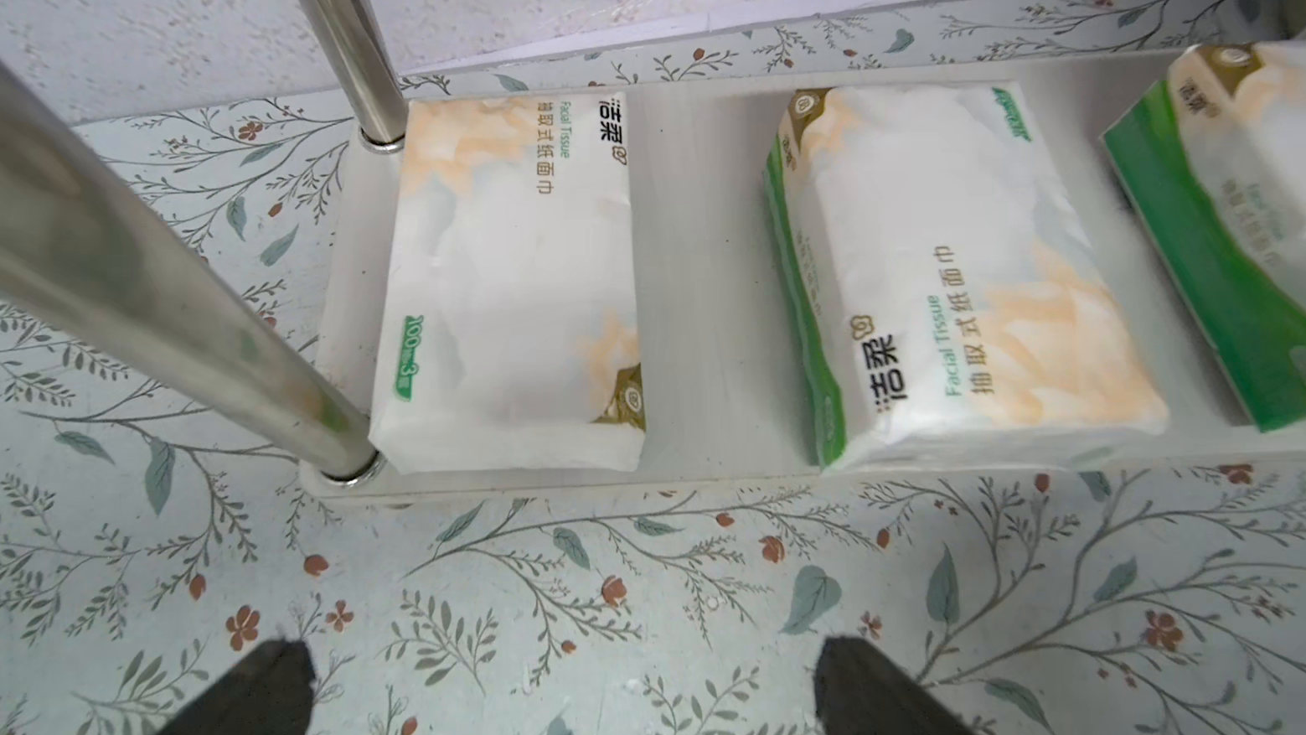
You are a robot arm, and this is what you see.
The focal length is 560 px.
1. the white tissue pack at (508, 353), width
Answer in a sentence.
Measured across, the white tissue pack at (508, 353) comes to 3.2 inches.
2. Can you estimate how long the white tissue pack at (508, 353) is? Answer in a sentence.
The true length of the white tissue pack at (508, 353), not its pixel size, is 5.2 inches.
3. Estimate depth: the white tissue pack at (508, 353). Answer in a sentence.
Seen from the camera, the white tissue pack at (508, 353) lies at a depth of 6.7 inches.
